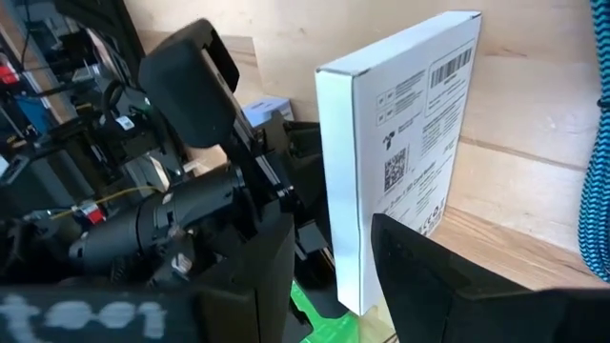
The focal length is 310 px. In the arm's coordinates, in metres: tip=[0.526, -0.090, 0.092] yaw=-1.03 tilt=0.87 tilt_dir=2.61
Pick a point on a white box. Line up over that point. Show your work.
White box: at (393, 90)
Where the gripper would land: (410, 167)
Error right in the picture ≈ -0.002 m
Error up in the picture ≈ 0.044 m
Picture right, in the arm's axes = (cos(yaw), sin(yaw)) = (cos(-1.03), sin(-1.03)) = (0.515, -0.857)
Picture up, in the arm's axes = (-sin(yaw), cos(yaw)) = (0.857, 0.515)
Move = error right × picture right + error up × picture up = -0.002 × (0.515, -0.857) + 0.044 × (0.857, 0.515) = (0.037, 0.024) m
Goal = tip + move = (0.526, -0.090) + (0.037, 0.024) = (0.563, -0.066) m
Distance to move = √(0.037² + 0.024²) = 0.044 m
Already lined up (within 0.02 m)? 0.044 ≥ 0.02, so no
